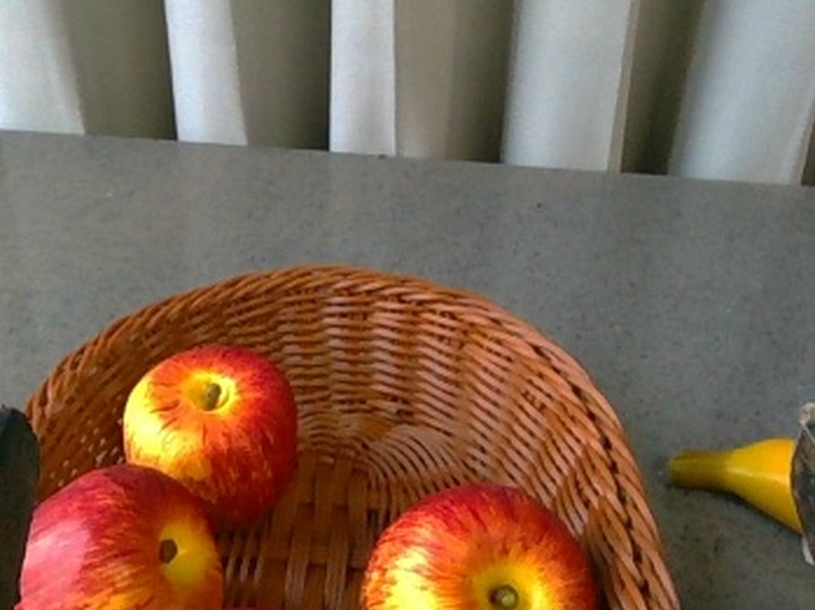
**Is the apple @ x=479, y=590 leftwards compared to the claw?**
No

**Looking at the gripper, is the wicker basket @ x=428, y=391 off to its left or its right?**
right

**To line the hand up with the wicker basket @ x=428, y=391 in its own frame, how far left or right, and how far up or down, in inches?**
right 1.6, then down 8.0

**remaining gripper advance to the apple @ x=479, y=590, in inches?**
4.6

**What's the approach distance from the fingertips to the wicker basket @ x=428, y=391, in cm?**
26.1

